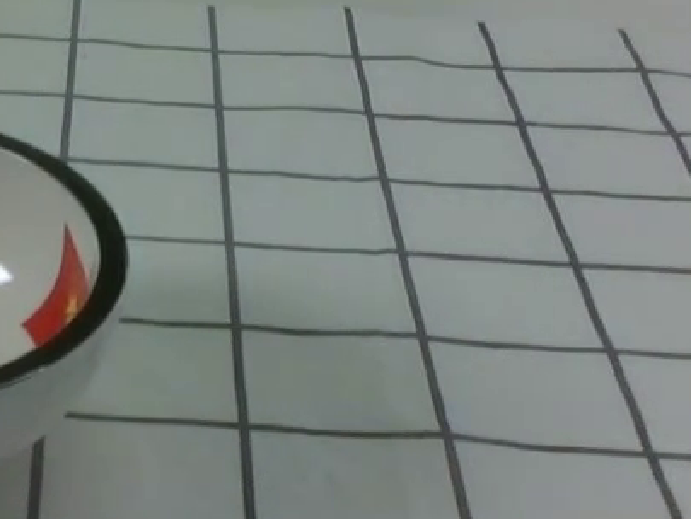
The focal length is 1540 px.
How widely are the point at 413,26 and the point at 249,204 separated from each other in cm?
14.4

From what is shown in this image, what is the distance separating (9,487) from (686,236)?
0.225 metres

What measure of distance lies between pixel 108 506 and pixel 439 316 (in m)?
0.119

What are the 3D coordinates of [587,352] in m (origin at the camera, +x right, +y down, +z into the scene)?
(0.062, 0.024, 0.412)

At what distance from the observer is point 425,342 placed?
0.404m

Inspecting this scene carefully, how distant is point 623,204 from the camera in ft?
1.576

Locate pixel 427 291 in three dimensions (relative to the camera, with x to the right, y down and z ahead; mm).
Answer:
(22, 9, 425)

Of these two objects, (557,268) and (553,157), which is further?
(553,157)

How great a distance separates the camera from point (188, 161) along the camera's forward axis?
0.465 meters

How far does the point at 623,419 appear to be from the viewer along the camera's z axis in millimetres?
390

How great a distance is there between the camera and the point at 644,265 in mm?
451

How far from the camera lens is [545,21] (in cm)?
58.5

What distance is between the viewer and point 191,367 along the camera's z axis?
0.381 metres

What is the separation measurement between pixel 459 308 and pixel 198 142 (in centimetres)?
10.5

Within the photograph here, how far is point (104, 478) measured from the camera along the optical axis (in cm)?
34.1

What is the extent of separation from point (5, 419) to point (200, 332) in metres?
0.109

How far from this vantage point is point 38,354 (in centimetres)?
29.1

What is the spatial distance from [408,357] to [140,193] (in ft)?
0.326

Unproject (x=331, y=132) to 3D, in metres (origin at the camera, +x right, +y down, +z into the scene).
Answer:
(-0.005, -0.040, 0.494)
